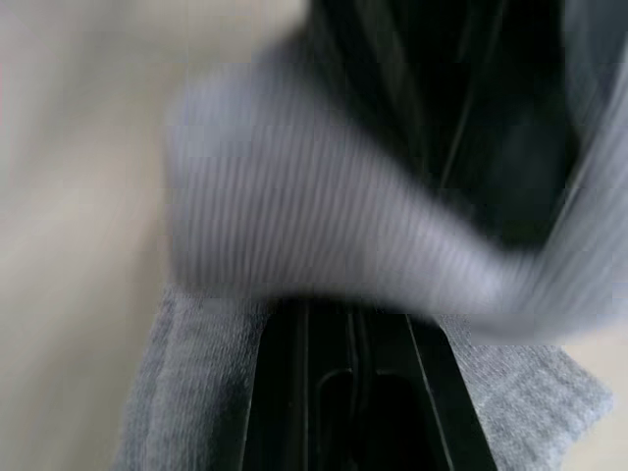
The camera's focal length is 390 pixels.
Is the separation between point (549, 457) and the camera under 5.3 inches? yes
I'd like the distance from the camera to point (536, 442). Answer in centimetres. 7.6
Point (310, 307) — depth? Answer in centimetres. 6.1
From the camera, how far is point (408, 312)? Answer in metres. 0.061
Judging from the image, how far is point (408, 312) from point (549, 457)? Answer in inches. 1.9
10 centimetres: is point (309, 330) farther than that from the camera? no
